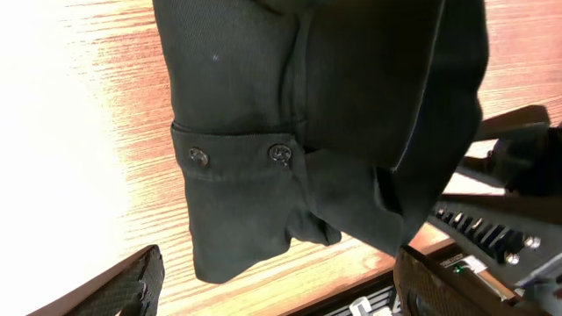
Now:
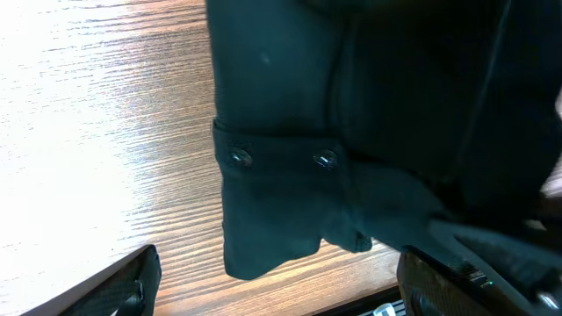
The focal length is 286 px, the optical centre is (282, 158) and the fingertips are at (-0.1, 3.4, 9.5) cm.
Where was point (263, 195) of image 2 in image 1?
[225, 194]
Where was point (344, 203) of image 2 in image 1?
[304, 198]
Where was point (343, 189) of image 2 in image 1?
[301, 184]
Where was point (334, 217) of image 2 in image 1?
[297, 213]
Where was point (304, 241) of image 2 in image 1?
[271, 240]
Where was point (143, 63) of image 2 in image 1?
[124, 62]
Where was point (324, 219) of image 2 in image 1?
[288, 215]
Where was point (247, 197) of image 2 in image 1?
[209, 198]
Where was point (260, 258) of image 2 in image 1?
[229, 260]
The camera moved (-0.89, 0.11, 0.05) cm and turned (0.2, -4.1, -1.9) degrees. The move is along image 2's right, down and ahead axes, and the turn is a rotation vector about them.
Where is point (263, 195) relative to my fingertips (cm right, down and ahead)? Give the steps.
Match in image 1: (225, 194)
Lens distortion: small, but the shift is too small to rely on once the turn is undone
Estimated depth ≈ 17.8 cm
Right of the camera = (x - centre x) * depth / focal length = (263 - 282) * 17.8 / 286 = -1.2 cm
Down from the camera = (y - centre y) * depth / focal length = (195 - 158) * 17.8 / 286 = 2.3 cm
From the fingertips = (right, down, depth) - fingertips = (-1.2, 2.3, 17.8) - (-0.1, 3.4, 9.5) = (-1.1, -1.1, 8.3) cm
If I closed now, would that point be between the fingertips? no
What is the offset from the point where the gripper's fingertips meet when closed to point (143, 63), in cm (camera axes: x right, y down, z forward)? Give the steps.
Match in image 1: (124, 62)
Lens distortion: too large to triangulate
Estimated depth ≈ 16.2 cm
Right of the camera = (x - centre x) * depth / focal length = (143 - 282) * 16.2 / 286 = -7.9 cm
Down from the camera = (y - centre y) * depth / focal length = (63 - 158) * 16.2 / 286 = -5.4 cm
From the fingertips = (right, down, depth) - fingertips = (-7.9, -5.4, 16.2) - (-0.1, 3.4, 9.5) = (-7.8, -8.8, 6.7) cm
If I closed now, would that point be between the fingertips? no
